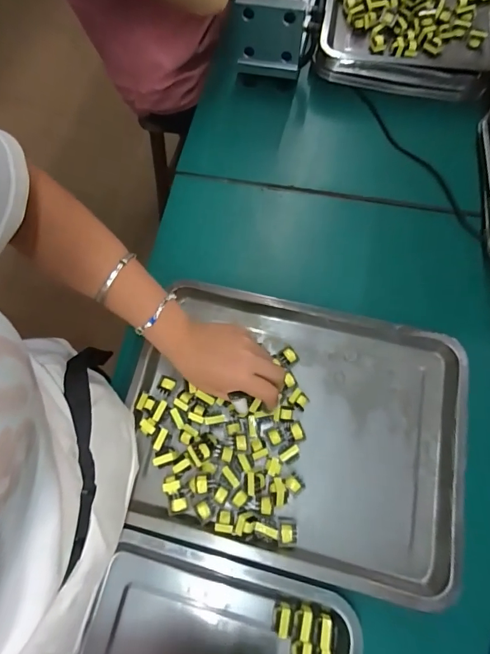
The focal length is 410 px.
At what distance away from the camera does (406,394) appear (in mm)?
526

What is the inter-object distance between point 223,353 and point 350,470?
217 millimetres

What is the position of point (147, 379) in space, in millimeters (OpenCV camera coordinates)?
(-123, 64, 519)

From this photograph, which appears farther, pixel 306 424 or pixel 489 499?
pixel 489 499

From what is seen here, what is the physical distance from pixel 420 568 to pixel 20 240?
53.1 centimetres

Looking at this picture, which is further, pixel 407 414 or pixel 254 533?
pixel 407 414

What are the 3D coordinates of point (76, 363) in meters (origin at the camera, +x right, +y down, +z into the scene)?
(-0.189, 0.039, 0.456)

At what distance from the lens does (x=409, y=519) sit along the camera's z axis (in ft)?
1.599

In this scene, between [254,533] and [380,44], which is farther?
[380,44]

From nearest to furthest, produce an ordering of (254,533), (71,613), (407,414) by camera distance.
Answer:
(71,613)
(254,533)
(407,414)

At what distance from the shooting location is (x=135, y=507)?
1.590 ft

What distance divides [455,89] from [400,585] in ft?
2.319

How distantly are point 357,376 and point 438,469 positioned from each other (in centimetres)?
13.3

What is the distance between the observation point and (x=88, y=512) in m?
0.363

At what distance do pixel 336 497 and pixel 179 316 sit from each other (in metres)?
0.276

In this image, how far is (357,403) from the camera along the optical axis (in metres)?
0.529

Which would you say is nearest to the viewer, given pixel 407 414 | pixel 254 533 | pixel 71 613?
pixel 71 613

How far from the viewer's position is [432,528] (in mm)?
479

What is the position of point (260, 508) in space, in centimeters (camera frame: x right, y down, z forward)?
(1.6, 19.7, 47.5)

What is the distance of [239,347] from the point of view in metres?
0.433

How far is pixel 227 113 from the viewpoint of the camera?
32.44 inches

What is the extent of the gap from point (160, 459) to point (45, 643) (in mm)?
179

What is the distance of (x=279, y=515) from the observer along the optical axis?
0.490 metres
